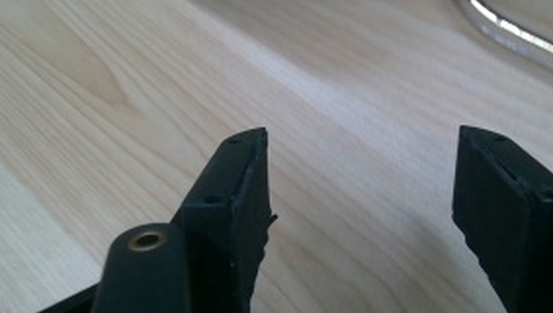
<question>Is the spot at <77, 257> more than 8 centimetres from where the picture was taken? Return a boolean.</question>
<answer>true</answer>
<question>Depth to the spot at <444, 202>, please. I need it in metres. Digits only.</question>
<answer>0.119</answer>
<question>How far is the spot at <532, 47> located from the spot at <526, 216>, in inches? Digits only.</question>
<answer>3.7</answer>
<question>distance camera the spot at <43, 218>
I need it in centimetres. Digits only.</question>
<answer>13.7</answer>
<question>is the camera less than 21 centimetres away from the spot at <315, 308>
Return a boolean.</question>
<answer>true</answer>
